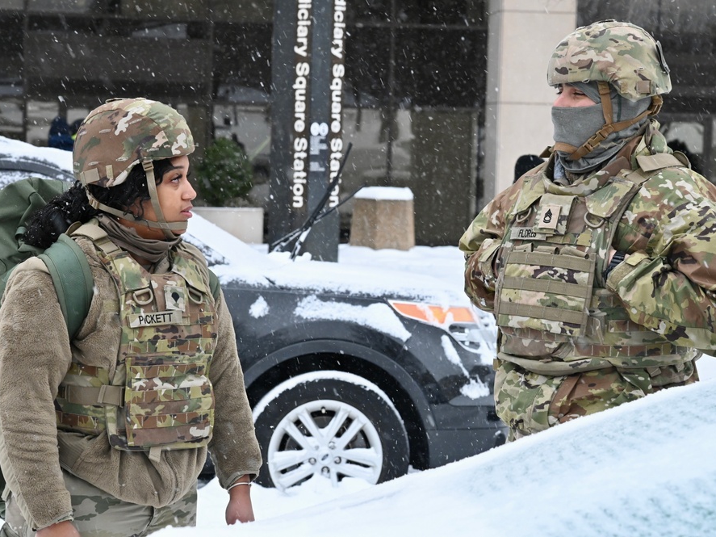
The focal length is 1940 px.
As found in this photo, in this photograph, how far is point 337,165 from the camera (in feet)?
77.6

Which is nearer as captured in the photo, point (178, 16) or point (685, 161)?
point (685, 161)

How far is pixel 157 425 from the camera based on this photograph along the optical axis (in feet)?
14.3

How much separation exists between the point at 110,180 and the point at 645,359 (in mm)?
1568

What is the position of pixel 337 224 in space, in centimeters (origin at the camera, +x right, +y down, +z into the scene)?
(-24, -52, 2297)

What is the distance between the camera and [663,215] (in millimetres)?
5033

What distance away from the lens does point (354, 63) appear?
32.2 meters

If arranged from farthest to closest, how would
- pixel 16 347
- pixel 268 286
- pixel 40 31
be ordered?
1. pixel 40 31
2. pixel 268 286
3. pixel 16 347

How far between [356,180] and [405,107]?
146 centimetres

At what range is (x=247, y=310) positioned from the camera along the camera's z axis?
31.0ft

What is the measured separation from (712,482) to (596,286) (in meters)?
2.46

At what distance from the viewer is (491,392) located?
9.71 metres

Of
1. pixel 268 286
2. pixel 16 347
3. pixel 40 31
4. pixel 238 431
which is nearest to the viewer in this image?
pixel 16 347

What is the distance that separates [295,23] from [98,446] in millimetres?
18821

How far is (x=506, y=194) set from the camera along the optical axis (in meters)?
5.97

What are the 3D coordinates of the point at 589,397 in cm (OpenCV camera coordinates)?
(62, 35, 520)

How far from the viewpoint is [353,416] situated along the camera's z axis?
9493 mm

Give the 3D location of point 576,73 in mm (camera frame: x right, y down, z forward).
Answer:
(609, -542, 5402)

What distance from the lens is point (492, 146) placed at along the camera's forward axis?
1195 inches

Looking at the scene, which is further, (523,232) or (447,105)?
(447,105)

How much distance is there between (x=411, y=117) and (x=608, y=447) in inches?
1151

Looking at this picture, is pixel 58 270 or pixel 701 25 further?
pixel 701 25

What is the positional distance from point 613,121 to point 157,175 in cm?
145
